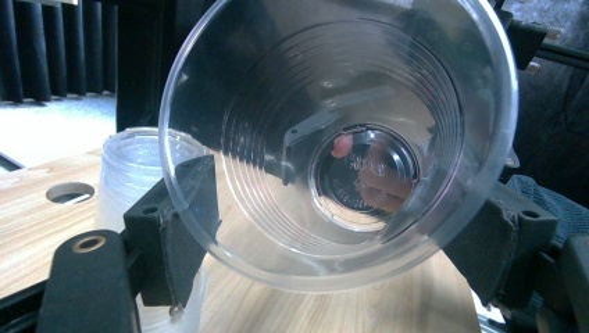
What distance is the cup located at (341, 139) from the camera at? About 13.2 centimeters.
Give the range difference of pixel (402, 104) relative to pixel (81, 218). About -23.5 centimeters.
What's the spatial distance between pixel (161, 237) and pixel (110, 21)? About 248.3 centimeters.
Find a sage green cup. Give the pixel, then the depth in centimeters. I can't spot any sage green cup.
